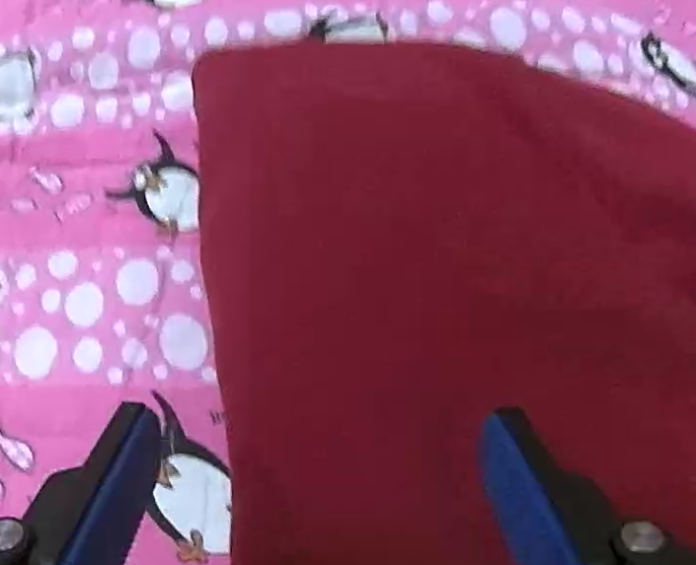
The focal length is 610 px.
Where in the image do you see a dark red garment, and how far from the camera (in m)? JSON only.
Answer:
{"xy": [472, 353], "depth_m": 0.155}

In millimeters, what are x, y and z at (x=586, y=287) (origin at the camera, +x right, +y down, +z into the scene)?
(70, 2, 167)

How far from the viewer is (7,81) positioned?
0.926 ft

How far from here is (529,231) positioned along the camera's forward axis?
17.8 cm

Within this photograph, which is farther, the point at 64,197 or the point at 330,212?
the point at 64,197

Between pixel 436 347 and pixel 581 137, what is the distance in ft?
0.34

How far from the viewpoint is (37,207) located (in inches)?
10.19

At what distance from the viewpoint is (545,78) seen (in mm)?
221

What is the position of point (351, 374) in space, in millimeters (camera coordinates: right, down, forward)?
(1, 23, 152)

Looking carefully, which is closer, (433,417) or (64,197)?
(433,417)

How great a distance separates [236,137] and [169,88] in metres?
0.11

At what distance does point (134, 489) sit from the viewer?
0.317ft

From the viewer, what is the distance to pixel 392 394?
0.15 meters

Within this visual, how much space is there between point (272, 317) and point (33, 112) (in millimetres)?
214

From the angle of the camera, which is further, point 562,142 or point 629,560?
point 562,142

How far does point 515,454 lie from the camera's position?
96 mm

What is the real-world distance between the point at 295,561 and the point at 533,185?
133 mm

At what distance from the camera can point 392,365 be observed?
15.3 centimetres
